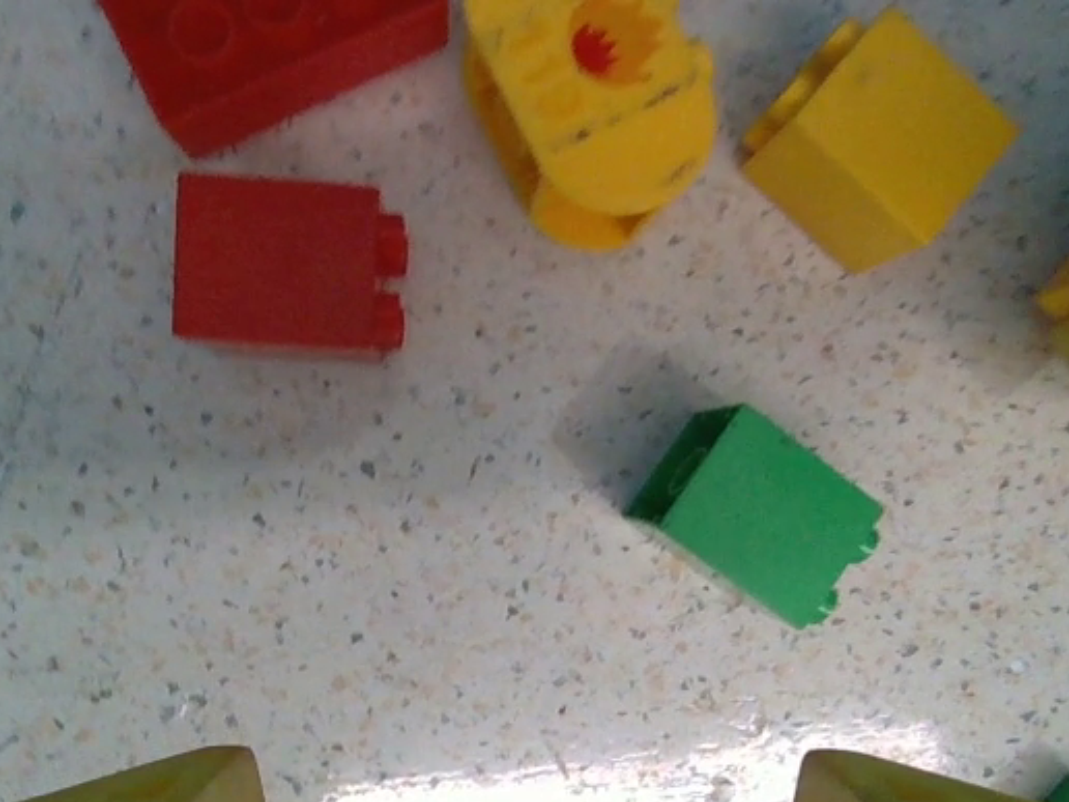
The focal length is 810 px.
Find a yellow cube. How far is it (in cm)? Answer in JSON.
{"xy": [875, 133], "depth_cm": 16.3}
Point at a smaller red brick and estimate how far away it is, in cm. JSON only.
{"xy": [286, 260], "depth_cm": 15.5}
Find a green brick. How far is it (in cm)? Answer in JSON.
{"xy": [759, 512], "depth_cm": 16.5}
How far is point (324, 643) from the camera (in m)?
0.190
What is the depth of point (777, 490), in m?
0.165
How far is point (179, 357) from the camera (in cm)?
18.4
